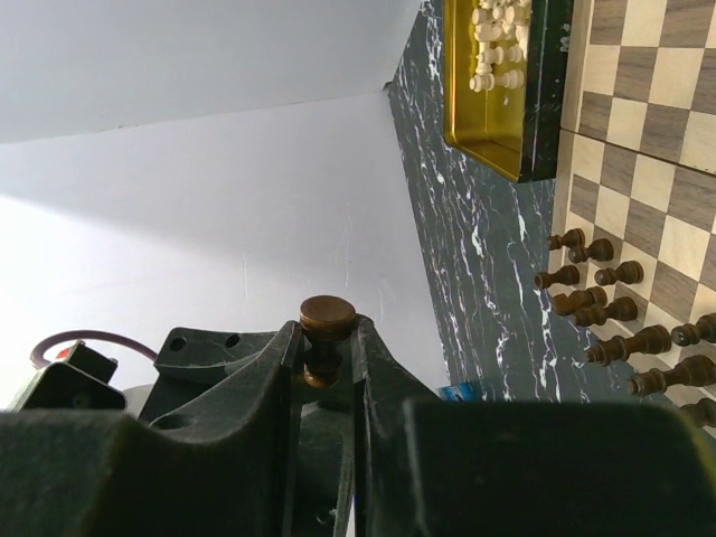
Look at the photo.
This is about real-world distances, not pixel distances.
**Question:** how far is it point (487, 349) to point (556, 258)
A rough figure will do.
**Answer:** The estimated distance from point (556, 258) to point (487, 349) is 11 inches.

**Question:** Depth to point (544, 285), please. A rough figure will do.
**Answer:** Looking through the camera, point (544, 285) is about 15 inches away.

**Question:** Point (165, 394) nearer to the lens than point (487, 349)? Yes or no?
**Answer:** yes

